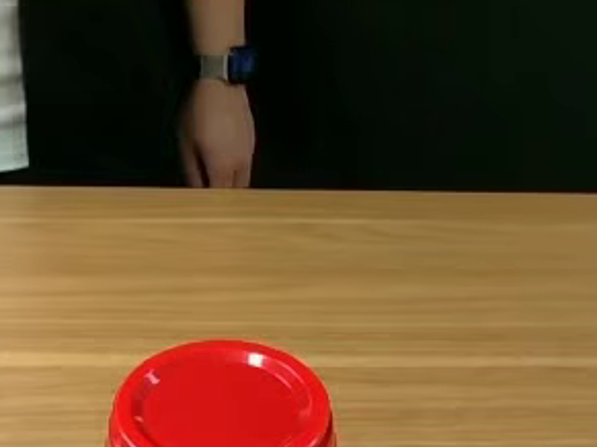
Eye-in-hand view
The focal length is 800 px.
Of the point at x=542, y=93 and the point at x=368, y=232, the one with the larger depth is the point at x=542, y=93.
From the lens, the point at x=479, y=173 is about 848 mm away.
The z-distance from the camera to the point at x=450, y=21 is 774 mm.
As far as I can tell, the point at x=173, y=386 is 231 mm from the camera.
When the point at x=479, y=316 and the point at x=351, y=175 are compared by camera distance, the farther is the point at x=351, y=175.
